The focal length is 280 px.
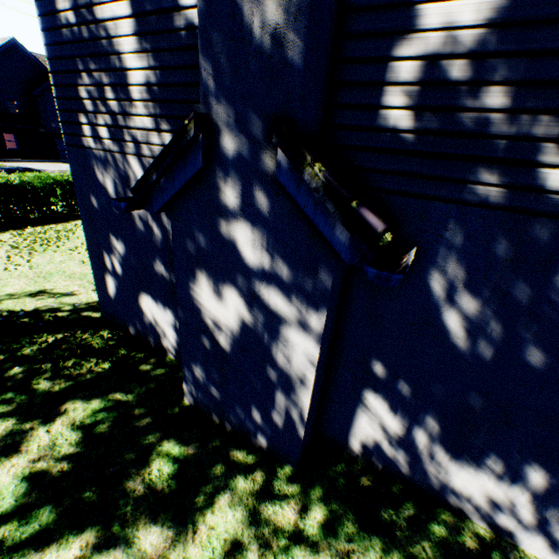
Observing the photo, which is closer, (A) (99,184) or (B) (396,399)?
(B) (396,399)

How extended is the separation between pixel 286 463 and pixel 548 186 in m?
4.02

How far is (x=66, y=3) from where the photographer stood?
367 centimetres

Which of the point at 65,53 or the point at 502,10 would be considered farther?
the point at 65,53

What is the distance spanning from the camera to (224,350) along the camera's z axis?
356 cm

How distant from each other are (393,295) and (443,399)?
4.16 feet

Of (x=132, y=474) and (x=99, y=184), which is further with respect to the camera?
(x=99, y=184)

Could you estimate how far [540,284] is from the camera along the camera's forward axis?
2.27 metres

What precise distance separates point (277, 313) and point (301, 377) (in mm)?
787

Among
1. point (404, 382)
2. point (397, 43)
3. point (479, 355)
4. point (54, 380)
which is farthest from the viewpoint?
point (54, 380)

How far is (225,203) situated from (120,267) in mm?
3453

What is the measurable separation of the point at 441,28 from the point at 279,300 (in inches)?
98.9

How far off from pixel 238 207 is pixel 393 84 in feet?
5.47

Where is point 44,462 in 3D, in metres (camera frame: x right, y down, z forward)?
(-2.94, 2.29, 3.50)

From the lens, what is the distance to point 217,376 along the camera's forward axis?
383cm

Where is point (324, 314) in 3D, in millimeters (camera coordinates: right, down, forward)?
(427, 336, 2654)

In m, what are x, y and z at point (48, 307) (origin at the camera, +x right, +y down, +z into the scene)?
(-5.33, 0.65, 6.45)

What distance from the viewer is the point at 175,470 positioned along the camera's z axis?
3549 millimetres

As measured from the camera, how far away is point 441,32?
205 cm

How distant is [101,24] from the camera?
3514 mm

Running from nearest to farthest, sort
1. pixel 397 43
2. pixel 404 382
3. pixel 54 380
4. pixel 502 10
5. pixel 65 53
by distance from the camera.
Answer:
pixel 502 10, pixel 397 43, pixel 404 382, pixel 65 53, pixel 54 380

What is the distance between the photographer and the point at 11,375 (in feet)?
15.3

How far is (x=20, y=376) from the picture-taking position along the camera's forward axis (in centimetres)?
464
